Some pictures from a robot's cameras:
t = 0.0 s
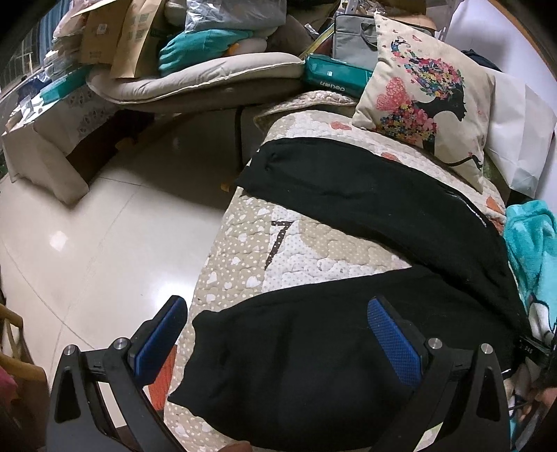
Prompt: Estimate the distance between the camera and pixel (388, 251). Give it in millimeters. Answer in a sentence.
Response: Pixel (388, 251) sits about 229 mm away.

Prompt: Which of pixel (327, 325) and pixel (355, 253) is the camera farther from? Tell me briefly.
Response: Pixel (355, 253).

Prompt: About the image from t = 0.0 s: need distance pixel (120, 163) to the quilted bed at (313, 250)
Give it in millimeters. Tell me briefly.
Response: Estimated: 997 mm.

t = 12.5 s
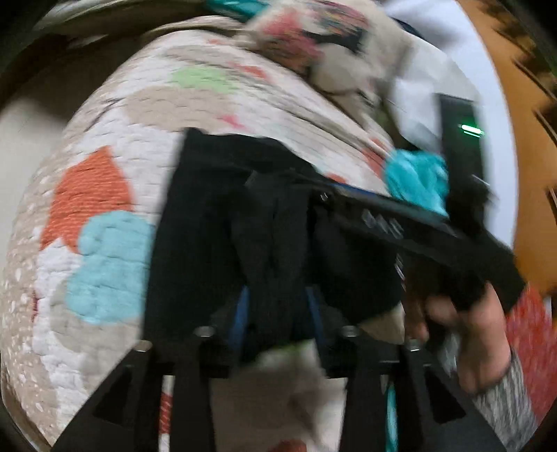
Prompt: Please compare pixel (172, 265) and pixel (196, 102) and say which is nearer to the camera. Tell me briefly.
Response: pixel (172, 265)

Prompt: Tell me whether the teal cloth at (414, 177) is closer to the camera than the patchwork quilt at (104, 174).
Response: no

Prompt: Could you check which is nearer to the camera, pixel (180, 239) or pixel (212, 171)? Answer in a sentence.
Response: That's pixel (180, 239).

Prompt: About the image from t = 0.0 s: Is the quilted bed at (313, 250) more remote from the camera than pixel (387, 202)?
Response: no

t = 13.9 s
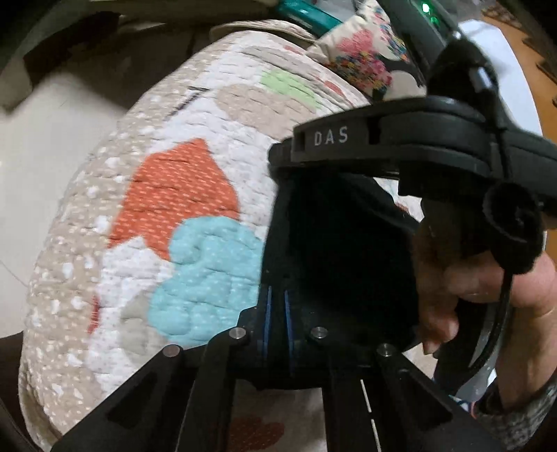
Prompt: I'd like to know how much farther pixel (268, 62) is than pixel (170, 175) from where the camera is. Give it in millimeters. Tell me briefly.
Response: Estimated 112 mm.

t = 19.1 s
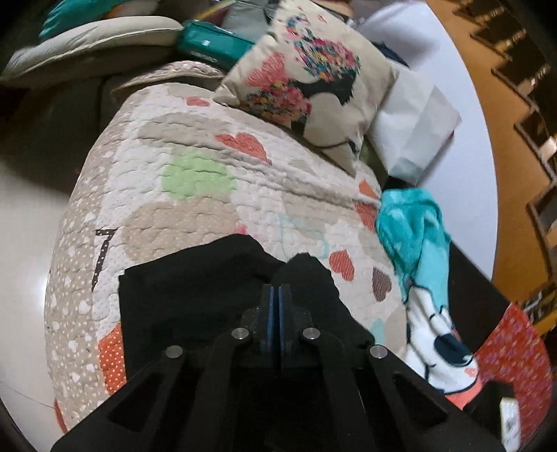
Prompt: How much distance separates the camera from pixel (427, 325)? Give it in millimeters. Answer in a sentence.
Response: That's 330 mm.

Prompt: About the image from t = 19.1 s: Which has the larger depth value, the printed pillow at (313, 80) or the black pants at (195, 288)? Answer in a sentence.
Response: The printed pillow is the farther one.

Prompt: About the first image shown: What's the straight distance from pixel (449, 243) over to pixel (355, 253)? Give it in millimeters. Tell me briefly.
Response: Straight line: 140 mm.

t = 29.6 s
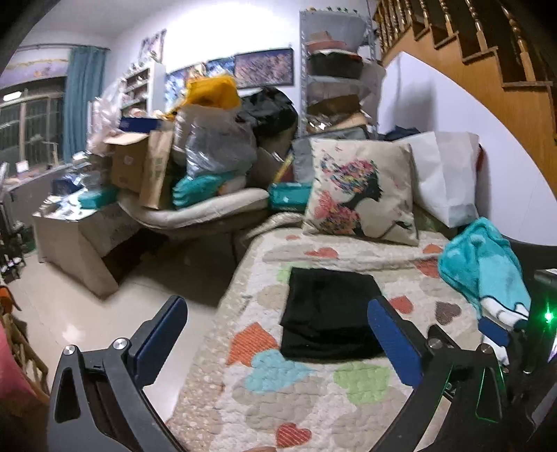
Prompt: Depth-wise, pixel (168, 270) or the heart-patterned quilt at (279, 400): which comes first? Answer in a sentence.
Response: The closer one is the heart-patterned quilt at (279, 400).

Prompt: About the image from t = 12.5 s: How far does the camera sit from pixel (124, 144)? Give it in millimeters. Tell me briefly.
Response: Estimated at 144 mm.

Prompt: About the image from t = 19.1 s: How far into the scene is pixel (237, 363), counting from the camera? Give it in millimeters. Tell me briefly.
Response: 66 mm or so.

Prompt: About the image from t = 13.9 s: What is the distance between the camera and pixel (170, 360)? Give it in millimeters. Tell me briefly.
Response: Looks like 61 mm.

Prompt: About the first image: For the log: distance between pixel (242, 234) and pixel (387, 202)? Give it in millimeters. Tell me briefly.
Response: Looks like 194 mm.

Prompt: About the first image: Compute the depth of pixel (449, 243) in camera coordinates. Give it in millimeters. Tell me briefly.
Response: Depth: 213 mm.

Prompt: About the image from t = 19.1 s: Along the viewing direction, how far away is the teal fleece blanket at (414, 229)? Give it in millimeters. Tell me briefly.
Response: 420 mm from the camera.

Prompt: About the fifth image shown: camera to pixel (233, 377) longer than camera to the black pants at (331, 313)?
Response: no

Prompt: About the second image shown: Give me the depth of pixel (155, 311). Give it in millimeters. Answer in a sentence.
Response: That's 120 mm.

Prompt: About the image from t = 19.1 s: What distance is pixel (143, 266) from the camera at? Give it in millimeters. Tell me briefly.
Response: 159 mm from the camera.

